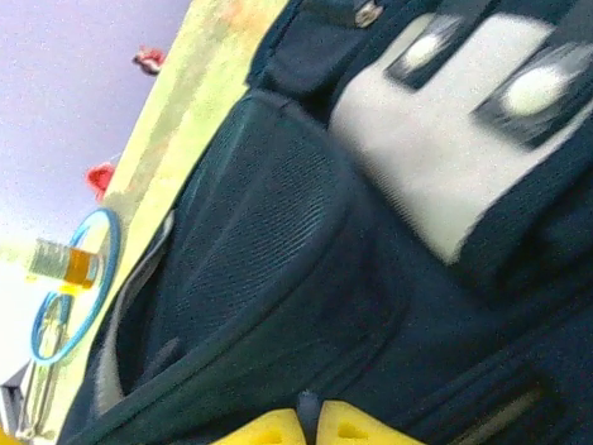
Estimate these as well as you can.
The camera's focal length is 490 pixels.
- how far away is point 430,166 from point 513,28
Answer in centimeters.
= 4.6
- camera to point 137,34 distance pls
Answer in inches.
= 26.2
